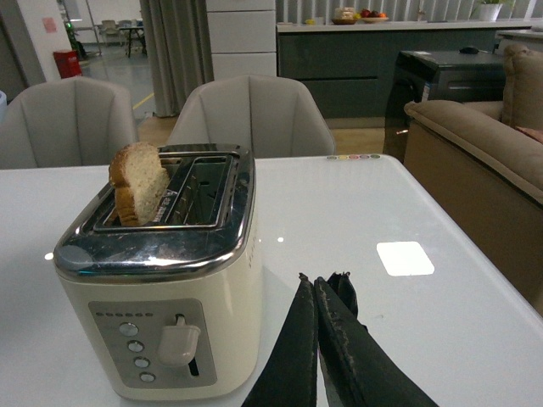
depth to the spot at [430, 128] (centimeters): 144
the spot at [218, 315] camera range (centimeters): 26
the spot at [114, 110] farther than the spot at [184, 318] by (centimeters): 72
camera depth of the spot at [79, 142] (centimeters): 104
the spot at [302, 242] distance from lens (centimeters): 56
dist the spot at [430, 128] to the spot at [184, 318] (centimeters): 147
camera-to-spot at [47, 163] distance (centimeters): 105
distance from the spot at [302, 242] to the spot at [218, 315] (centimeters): 32
